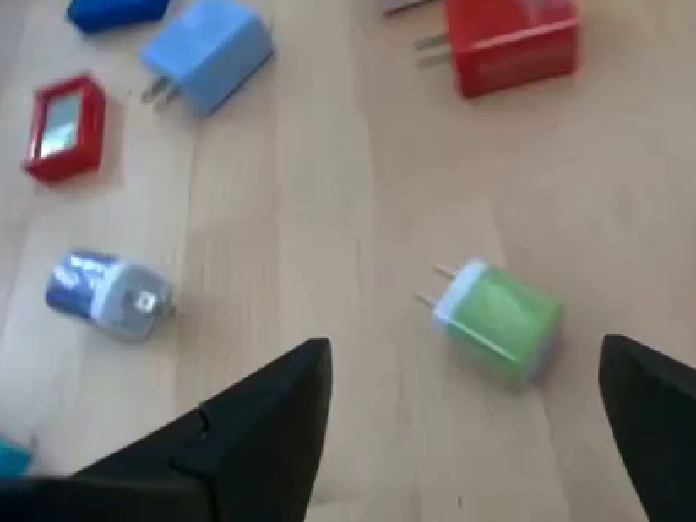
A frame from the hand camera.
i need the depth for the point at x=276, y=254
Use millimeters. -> 246 mm
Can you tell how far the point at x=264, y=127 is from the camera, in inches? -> 11 in
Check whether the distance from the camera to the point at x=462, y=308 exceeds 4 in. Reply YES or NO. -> YES
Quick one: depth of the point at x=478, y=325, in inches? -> 7 in
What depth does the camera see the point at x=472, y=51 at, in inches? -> 9 in
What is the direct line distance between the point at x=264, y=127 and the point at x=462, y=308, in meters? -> 0.16 m
